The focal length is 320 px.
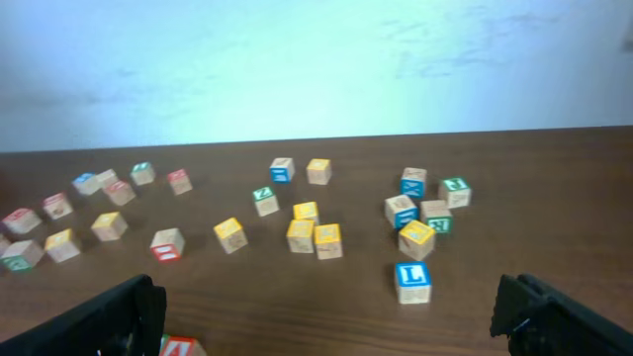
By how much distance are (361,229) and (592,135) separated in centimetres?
44.2

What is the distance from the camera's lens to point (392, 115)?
610mm

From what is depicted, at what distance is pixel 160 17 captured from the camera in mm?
578

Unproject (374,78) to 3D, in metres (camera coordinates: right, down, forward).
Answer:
(0.109, -0.177, 0.576)

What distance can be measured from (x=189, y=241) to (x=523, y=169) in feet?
1.702

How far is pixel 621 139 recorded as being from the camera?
516 mm

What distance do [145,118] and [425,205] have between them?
0.623 metres

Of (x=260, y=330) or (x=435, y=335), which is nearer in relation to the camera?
(x=435, y=335)

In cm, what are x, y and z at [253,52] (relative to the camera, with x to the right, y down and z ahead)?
(-11.0, -22.7, 58.6)

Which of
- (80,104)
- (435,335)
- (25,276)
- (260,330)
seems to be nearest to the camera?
(435,335)

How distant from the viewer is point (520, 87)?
540 mm

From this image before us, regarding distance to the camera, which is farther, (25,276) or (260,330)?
(25,276)

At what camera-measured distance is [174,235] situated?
44.1 cm

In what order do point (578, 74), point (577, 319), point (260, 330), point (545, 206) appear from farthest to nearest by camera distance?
point (578, 74) > point (545, 206) > point (260, 330) > point (577, 319)

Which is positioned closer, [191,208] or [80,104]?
[191,208]

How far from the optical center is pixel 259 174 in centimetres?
59.0

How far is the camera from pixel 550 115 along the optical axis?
55.8 cm

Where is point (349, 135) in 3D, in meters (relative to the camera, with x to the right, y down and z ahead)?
(0.073, -0.083, 0.652)

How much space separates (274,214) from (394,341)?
0.824 feet

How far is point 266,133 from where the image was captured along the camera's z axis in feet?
2.239

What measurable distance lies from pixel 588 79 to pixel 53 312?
847mm

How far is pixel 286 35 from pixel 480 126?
1.278 ft

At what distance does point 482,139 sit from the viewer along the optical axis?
0.575 metres
